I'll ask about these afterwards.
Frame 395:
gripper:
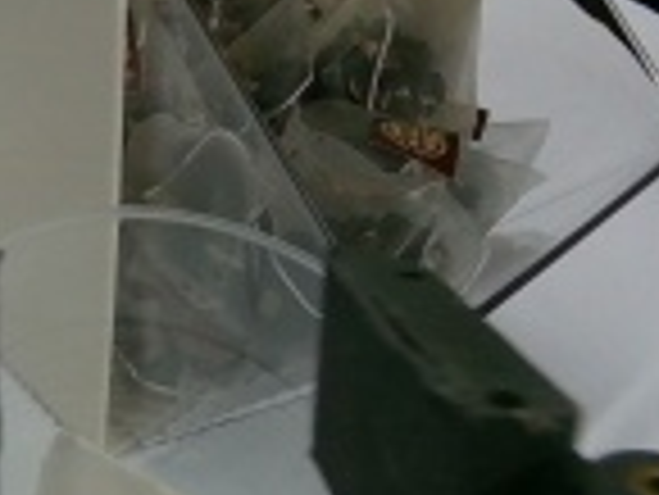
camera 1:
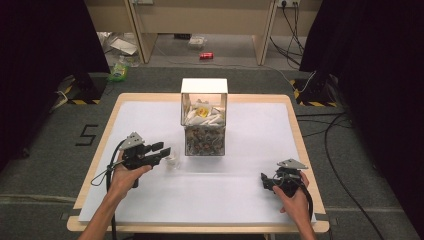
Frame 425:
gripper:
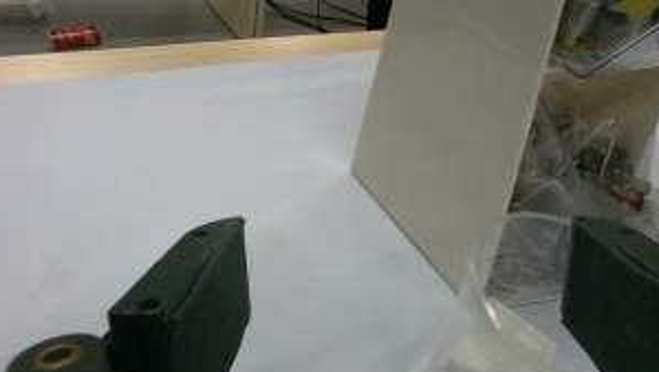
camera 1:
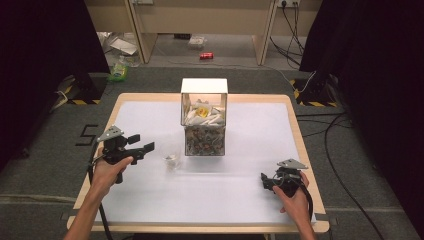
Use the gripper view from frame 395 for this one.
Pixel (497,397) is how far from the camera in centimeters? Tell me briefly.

Around 8.1 cm.

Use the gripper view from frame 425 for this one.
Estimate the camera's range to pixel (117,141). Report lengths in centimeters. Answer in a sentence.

It's 30.4 cm away.

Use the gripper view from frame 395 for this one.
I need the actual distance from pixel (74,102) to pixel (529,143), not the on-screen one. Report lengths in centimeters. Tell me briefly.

Close to 12.3 cm.

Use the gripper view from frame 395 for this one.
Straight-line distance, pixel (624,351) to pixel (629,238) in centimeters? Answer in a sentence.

That's roughly 6.1 cm.

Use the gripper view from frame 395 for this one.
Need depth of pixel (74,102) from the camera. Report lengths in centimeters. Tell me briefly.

Depth: 17.8 cm.

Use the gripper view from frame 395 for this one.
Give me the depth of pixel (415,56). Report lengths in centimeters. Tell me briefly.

Approximately 27.0 cm.

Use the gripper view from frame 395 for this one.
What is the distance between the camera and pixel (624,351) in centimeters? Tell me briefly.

Looks like 31.9 cm.

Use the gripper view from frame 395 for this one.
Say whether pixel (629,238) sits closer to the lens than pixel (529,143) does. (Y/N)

N.

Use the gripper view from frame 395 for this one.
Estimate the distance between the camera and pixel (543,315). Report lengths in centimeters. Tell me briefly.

31.9 cm.

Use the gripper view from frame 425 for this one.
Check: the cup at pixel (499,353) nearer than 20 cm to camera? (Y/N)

Y.

